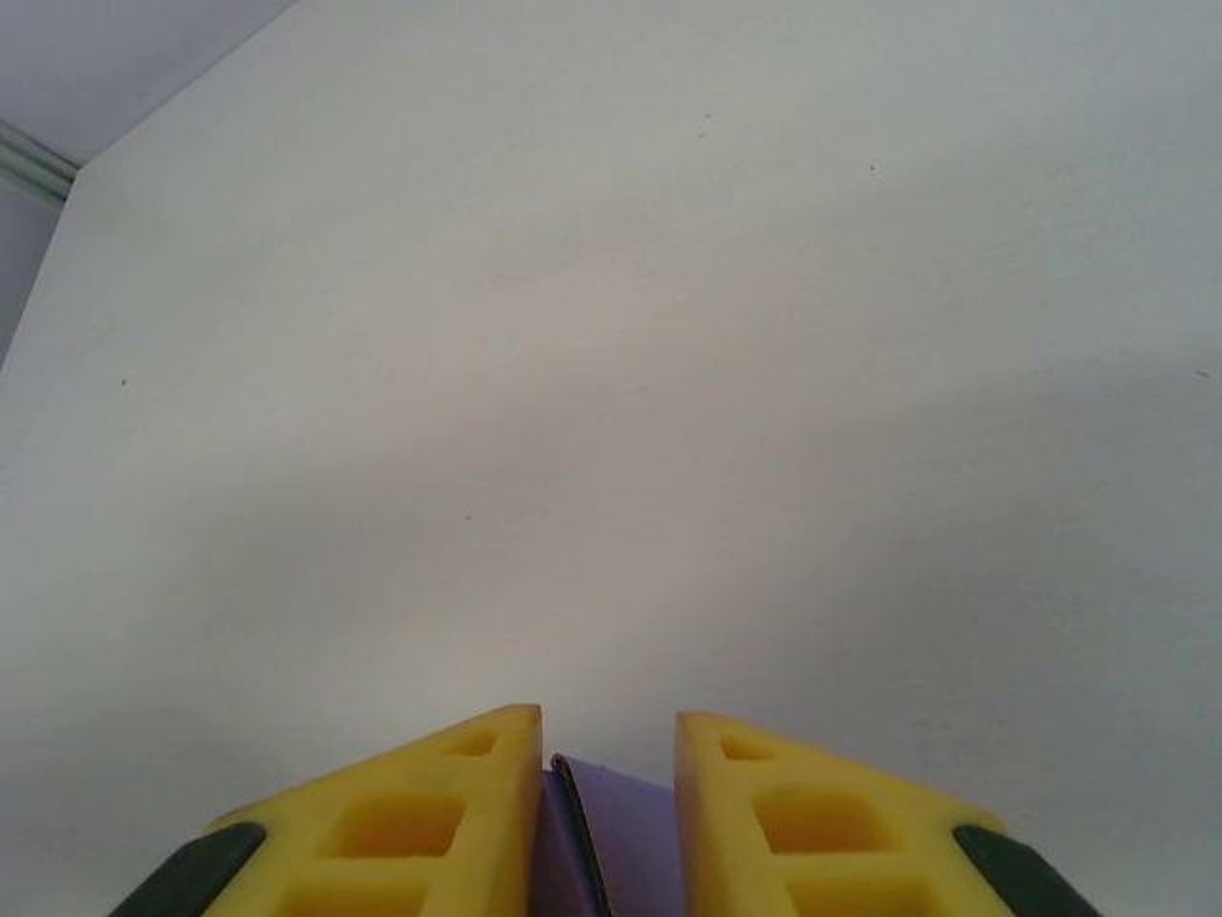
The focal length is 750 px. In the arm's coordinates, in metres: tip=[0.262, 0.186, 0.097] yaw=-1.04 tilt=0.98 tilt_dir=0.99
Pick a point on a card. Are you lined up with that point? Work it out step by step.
Card: pixel (621, 851)
Going straight down, the gripper lands at: (847, 745)
Offset right in the image ≈ -0.007 m
Offset up in the image ≈ -0.014 m
Image right, in the arm's axes = (cos(yaw), sin(yaw)) = (cos(-1.04), sin(-1.04)) = (0.506, -0.862)
Image up, in the arm's axes = (-sin(yaw), cos(yaw)) = (0.862, 0.506)
Move = offset right × image right + offset up × image up = -0.007 × (0.506, -0.862) + (-0.014) × (0.862, 0.506) = (-0.016, -0.001) m
Target = tip + move = (0.262, 0.186) + (-0.016, -0.001) = (0.246, 0.185) m
Length of the move = √((-0.016)² + (-0.001)²) = 0.016 m
Lined up (within 0.02 m)? 0.016 < 0.02, so yes
